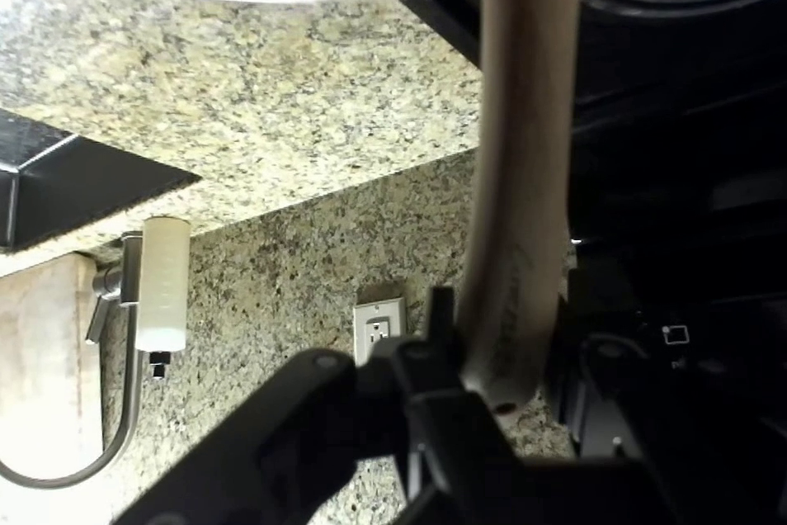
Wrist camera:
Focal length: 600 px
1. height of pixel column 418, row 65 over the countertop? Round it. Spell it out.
zero centimetres
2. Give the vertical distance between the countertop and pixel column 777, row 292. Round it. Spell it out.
twenty-one centimetres
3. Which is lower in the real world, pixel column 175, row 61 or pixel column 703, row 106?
pixel column 175, row 61
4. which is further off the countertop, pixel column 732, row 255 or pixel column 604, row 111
pixel column 732, row 255
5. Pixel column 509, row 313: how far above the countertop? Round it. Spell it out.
twenty-five centimetres
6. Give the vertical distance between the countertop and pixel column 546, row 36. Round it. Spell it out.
nineteen centimetres
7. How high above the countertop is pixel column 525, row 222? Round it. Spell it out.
twenty-three centimetres
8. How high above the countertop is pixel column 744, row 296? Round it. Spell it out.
twenty-one centimetres
